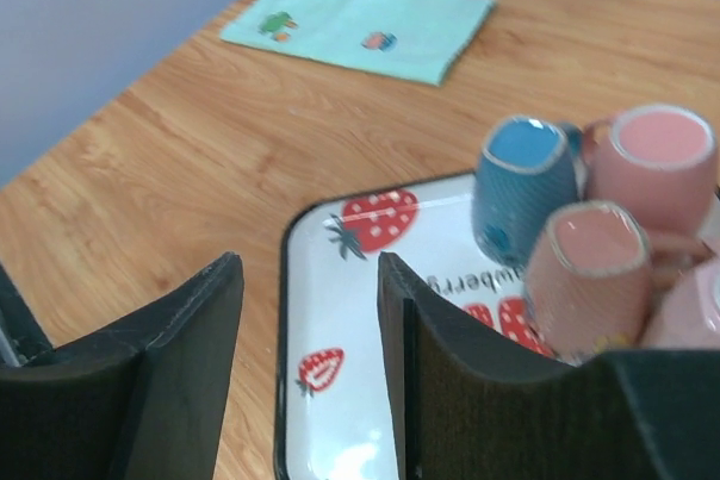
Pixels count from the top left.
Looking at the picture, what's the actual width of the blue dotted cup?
7.0 cm.
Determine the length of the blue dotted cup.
11.4 cm.
